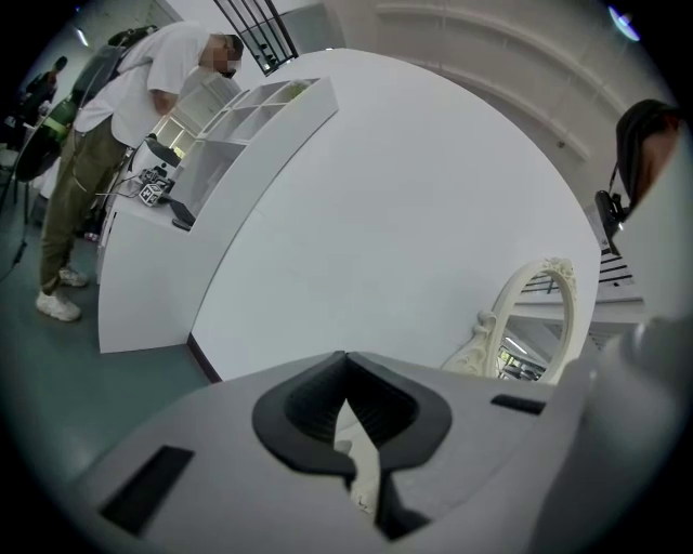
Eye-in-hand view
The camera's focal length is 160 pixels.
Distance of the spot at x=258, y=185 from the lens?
29 inches
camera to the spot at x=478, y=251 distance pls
21 inches
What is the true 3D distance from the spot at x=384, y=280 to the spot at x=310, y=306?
13 inches
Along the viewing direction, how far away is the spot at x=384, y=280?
24 inches
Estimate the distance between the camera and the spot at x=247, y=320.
28 inches
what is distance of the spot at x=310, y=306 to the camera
26 inches
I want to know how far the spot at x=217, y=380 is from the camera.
28 inches
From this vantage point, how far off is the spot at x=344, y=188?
28 inches
